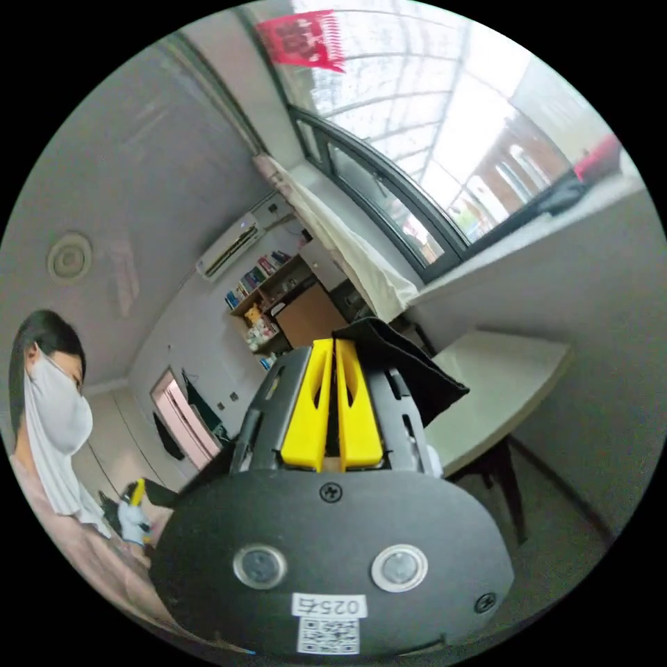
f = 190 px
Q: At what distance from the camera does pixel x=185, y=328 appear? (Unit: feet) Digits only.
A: 8.2
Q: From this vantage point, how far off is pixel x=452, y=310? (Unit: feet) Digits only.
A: 2.8
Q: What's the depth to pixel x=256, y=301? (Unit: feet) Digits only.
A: 7.3
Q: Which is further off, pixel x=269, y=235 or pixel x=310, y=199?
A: pixel x=269, y=235
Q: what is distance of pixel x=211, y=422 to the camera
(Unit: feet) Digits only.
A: 8.1
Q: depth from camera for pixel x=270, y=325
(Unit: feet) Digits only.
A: 6.9
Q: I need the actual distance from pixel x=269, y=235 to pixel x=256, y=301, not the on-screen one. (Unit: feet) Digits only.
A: 2.9
